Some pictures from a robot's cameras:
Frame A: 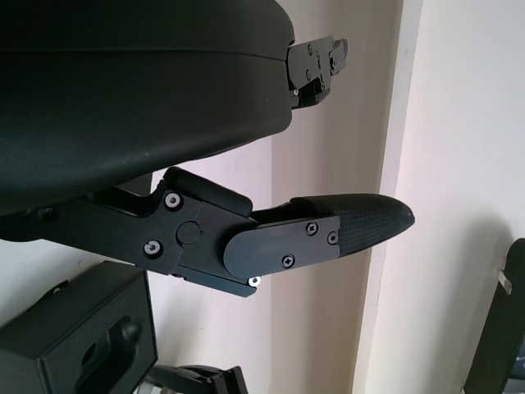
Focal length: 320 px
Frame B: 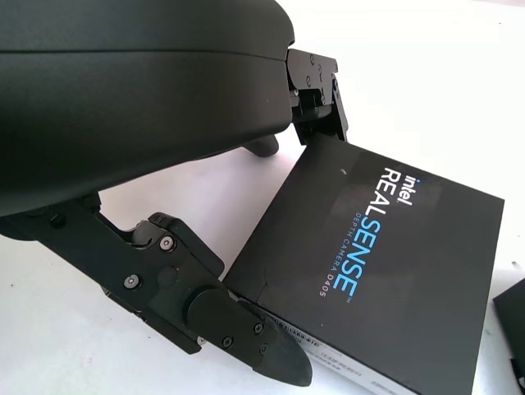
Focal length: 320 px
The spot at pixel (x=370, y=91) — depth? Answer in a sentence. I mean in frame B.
Looking through the camera, the spot at pixel (x=370, y=91) is about 225mm away.

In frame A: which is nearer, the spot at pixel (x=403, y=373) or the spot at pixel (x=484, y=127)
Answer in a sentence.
From the camera's viewpoint, the closer of the spot at pixel (x=403, y=373) and the spot at pixel (x=484, y=127) is the spot at pixel (x=484, y=127).

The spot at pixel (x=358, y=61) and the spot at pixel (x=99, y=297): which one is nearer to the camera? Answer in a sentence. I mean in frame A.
Looking at the spot at pixel (x=358, y=61) and the spot at pixel (x=99, y=297), the camera sits closer to the spot at pixel (x=99, y=297).

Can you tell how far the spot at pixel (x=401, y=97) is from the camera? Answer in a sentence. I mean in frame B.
The camera sees the spot at pixel (x=401, y=97) at a depth of 222mm.

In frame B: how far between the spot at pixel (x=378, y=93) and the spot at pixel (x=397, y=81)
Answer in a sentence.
The estimated distance from the spot at pixel (x=397, y=81) to the spot at pixel (x=378, y=93) is 21mm.

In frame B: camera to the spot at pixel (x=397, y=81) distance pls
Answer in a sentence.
Along the camera's viewing axis, the spot at pixel (x=397, y=81) is 230mm out.

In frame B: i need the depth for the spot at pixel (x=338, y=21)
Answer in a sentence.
The distance from the camera to the spot at pixel (x=338, y=21) comes out to 266mm.

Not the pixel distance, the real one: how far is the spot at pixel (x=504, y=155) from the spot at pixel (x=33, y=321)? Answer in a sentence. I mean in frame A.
The estimated distance from the spot at pixel (x=33, y=321) to the spot at pixel (x=504, y=155) is 553mm.

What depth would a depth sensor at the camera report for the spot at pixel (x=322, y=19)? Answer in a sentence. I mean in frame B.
The distance from the camera to the spot at pixel (x=322, y=19) is 268mm.

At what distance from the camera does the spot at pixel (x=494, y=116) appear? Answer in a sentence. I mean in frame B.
The spot at pixel (x=494, y=116) has a depth from the camera of 212mm.

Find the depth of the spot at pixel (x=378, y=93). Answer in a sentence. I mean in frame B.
The distance between the lens and the spot at pixel (x=378, y=93) is 223mm.

